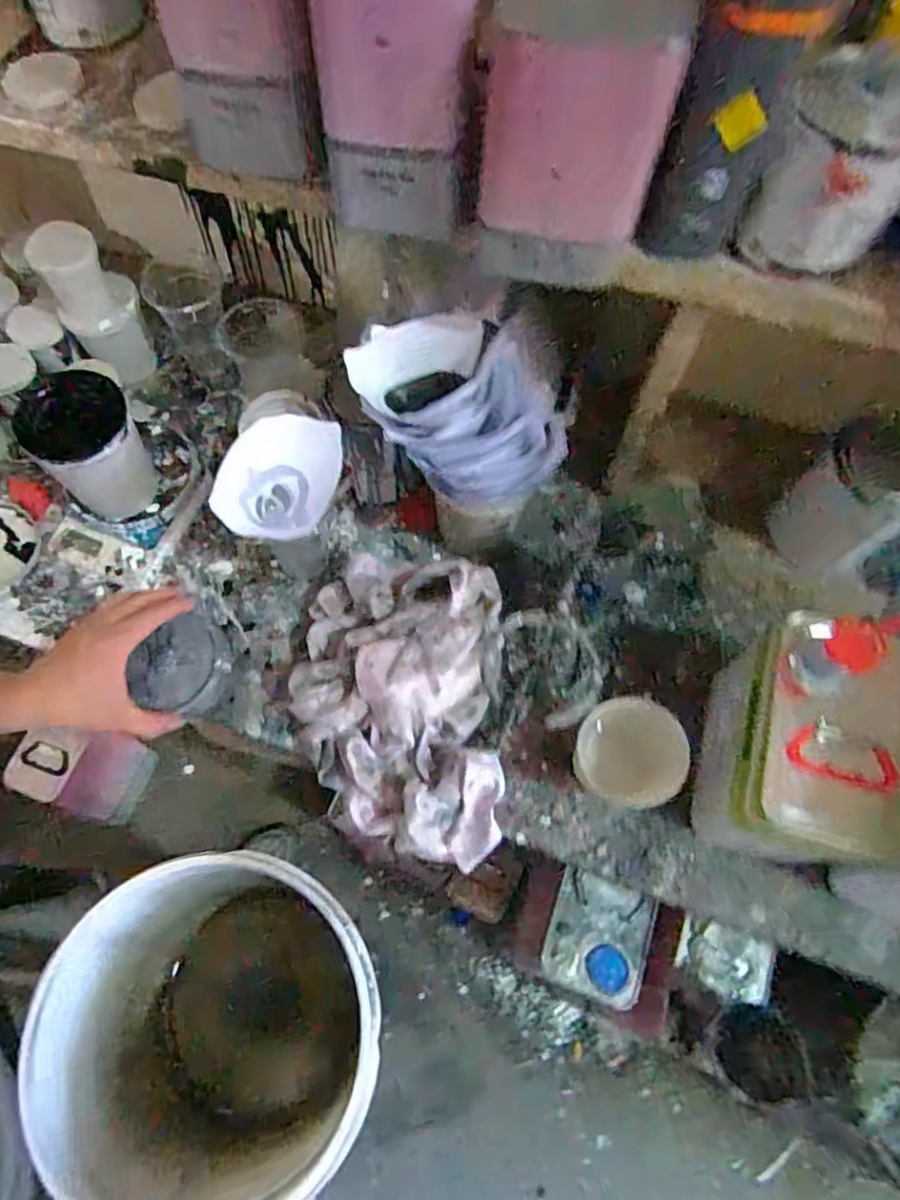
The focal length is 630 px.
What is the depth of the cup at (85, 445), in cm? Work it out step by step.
Opposite edges: (36, 384), (154, 503)
Real span ≈ 18.4 cm
Span in the image = √((154 - 36)² + (503 - 384)²) = 168 px
Depth = focal length · real span / span in the image = 630 · 18.4 / 168 = 69.0 cm
